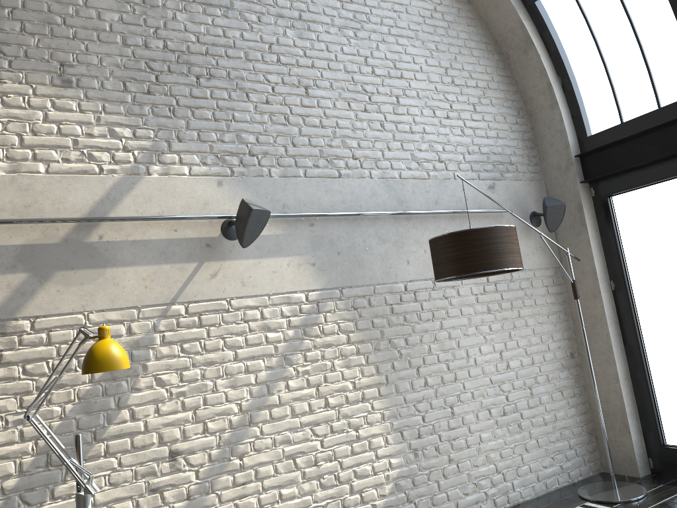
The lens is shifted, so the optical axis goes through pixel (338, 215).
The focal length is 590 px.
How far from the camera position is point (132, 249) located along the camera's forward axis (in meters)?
3.42

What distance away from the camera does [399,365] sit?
413 cm

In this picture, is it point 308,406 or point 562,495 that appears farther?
point 562,495

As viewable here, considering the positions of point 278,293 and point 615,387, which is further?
point 615,387

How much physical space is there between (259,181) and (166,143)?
64 cm

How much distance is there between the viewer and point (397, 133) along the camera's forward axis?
15.1 feet

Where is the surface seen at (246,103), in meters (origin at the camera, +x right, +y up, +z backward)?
(-0.63, 0.77, -4.00)

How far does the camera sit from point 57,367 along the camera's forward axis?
268 centimetres

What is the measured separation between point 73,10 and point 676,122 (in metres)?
4.25

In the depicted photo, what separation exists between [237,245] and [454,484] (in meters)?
2.28

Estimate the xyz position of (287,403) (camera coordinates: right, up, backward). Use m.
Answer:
(-0.32, -1.18, -3.67)

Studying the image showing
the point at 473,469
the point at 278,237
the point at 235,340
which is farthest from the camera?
the point at 473,469

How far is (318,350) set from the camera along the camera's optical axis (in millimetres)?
3859

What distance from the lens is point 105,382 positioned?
320cm

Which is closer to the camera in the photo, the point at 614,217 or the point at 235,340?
the point at 235,340

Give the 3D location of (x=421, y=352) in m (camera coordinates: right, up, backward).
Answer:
(0.60, -0.99, -4.25)

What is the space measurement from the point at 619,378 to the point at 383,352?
2080mm

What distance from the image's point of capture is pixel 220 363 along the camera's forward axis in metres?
3.53

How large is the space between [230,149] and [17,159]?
48.8 inches

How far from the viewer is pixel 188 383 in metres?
3.41

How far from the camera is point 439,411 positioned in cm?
421

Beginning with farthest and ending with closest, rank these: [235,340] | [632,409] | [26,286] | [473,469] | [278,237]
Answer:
[632,409] → [473,469] → [278,237] → [235,340] → [26,286]

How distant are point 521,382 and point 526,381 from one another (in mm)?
53
